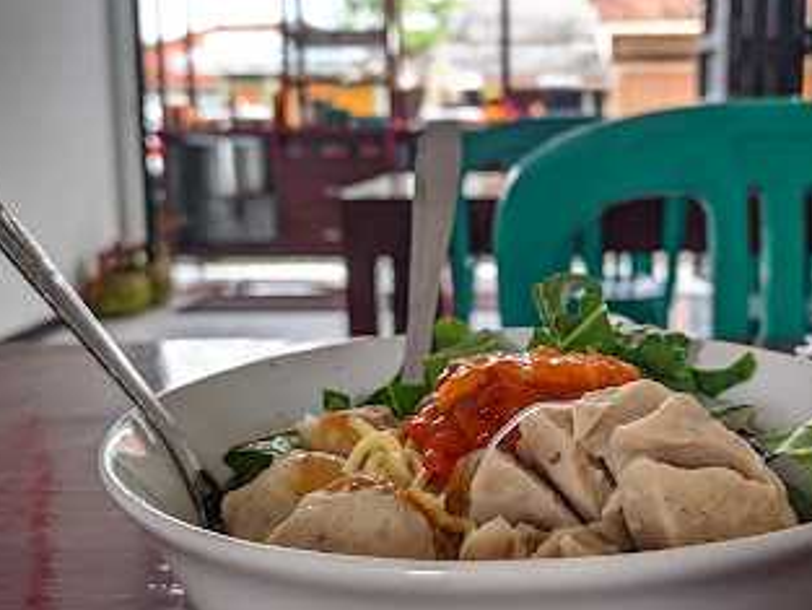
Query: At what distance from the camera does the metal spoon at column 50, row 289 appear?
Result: Approximately 39.8 centimetres.
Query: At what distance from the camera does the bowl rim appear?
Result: Approximately 32.1 centimetres.
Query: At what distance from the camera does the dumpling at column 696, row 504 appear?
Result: Approximately 35.1 centimetres.
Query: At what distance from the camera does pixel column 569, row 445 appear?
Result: Approximately 36.3 centimetres.
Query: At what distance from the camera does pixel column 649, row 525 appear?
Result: Approximately 34.9 centimetres.
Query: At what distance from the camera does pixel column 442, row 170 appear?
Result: Approximately 50.4 centimetres.
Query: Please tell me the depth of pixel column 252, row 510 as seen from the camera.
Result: 39.5 centimetres or so.
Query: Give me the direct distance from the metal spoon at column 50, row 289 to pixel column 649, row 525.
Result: Somewhere around 15.2 centimetres.
